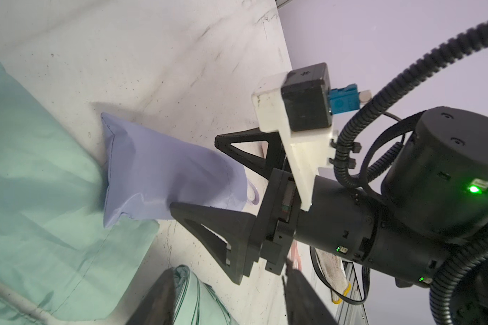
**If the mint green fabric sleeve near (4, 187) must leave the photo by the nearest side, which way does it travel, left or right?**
left

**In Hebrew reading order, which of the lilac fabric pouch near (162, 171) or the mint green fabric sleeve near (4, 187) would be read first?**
the lilac fabric pouch

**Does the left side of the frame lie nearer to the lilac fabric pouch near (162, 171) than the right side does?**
yes

